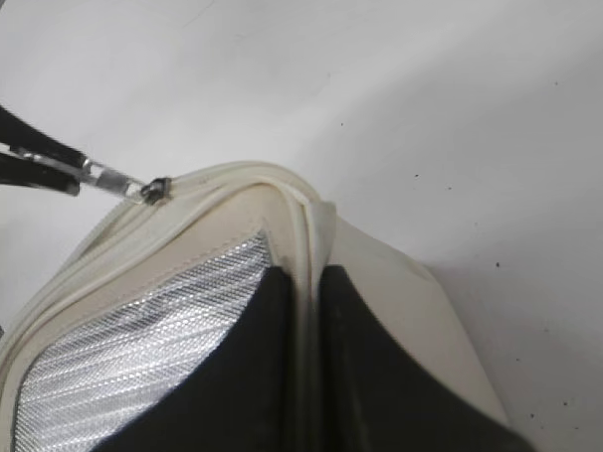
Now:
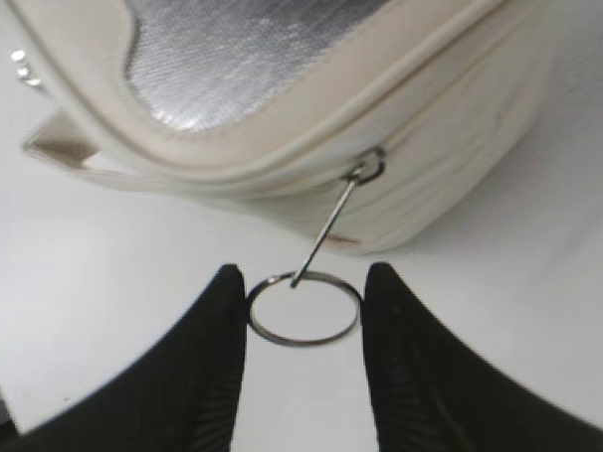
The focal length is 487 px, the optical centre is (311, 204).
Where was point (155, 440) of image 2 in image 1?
on the gripper
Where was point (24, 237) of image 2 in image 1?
out of view
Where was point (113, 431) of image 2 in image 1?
on the gripper
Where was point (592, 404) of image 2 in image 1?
out of view
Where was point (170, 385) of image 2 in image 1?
on the gripper
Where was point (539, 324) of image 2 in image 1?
out of view
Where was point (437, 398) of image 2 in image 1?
on the gripper
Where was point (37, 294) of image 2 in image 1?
out of view
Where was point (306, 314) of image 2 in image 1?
out of view
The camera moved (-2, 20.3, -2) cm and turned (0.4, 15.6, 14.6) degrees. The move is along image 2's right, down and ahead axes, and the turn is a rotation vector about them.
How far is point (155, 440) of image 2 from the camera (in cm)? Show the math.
Same point in image 1: it moves with the camera, so can't triangulate
Estimated depth ~ 5.8 cm
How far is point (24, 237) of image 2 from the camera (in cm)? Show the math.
Same point in image 1: out of view, so can't triangulate
Estimated depth ~ 27.1 cm
